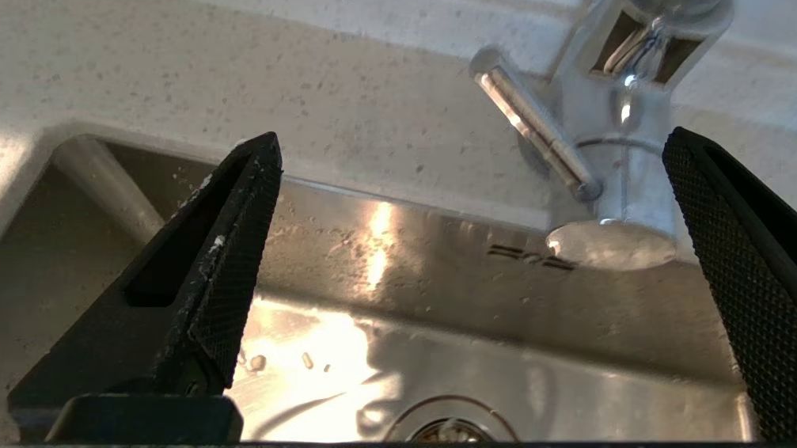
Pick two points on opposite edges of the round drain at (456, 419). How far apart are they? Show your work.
True size: about 8.1 cm
Endpoints: (397, 419), (503, 419)
Size in the image = 503 - 397 = 106 px
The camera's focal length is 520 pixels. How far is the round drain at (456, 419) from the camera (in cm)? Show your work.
Depth = focal length * true size / size in the image = 520 * 8.1 / 106 = 39.7 cm
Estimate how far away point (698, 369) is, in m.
0.41
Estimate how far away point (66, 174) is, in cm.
28.5
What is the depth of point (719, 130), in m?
0.33
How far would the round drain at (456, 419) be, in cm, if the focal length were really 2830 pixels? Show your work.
Depth = focal length * true size / size in the image = 2830 * 8.1 / 106 = 216.3 cm
